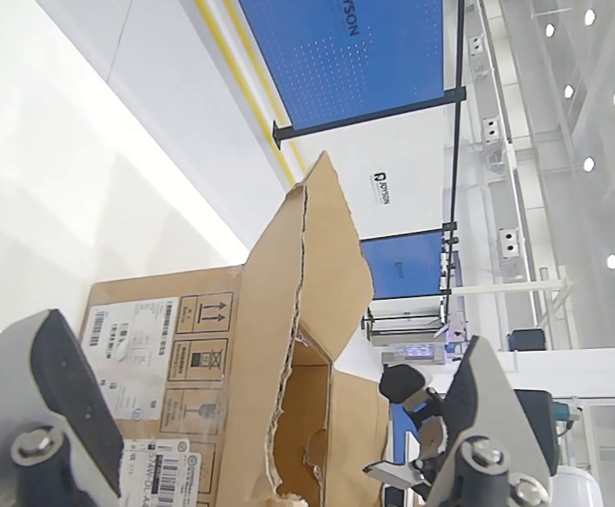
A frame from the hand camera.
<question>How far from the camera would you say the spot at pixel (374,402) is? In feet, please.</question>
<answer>2.0</answer>
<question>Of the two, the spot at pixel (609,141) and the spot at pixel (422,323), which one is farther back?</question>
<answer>spot at pixel (609,141)</answer>
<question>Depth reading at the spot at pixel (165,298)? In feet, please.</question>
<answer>1.1</answer>
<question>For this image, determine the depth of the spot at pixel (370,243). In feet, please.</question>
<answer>13.1</answer>
